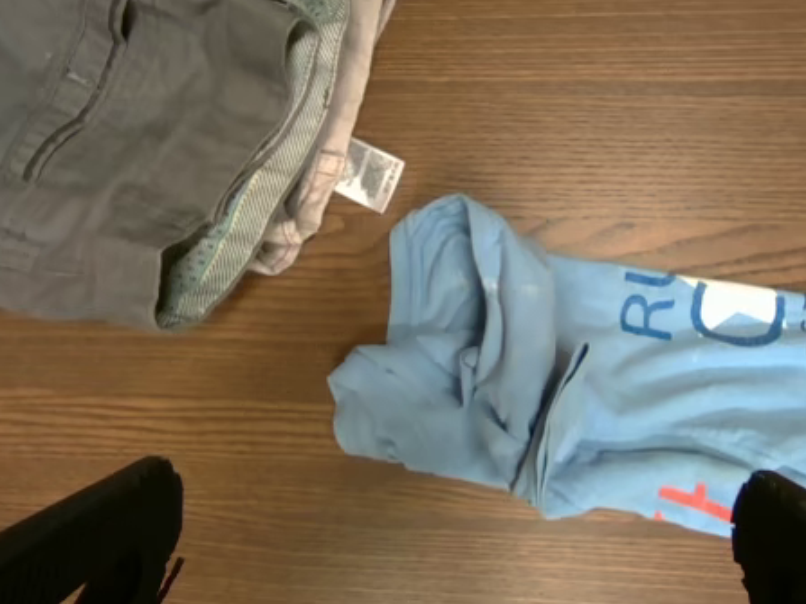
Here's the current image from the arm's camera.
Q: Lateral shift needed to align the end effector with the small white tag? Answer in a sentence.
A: Relative to the jaws, the side-to-side position of the small white tag is 57 millimeters left.
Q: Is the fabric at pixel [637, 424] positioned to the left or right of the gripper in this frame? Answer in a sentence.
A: Measured against the claw, the fabric at pixel [637, 424] lies right.
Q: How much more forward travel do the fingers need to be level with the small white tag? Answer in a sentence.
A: Along where the gripper points, the separation between its tips and the small white tag is 301 millimeters.
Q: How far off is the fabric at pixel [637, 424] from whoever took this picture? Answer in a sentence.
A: The picture puts the fabric at pixel [637, 424] at a depth of 331 millimeters.
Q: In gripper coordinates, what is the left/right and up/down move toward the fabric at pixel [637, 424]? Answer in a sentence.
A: The sideways and vertical offset from the gripper's axis to the fabric at pixel [637, 424] is 100 millimeters right and 145 millimeters down.
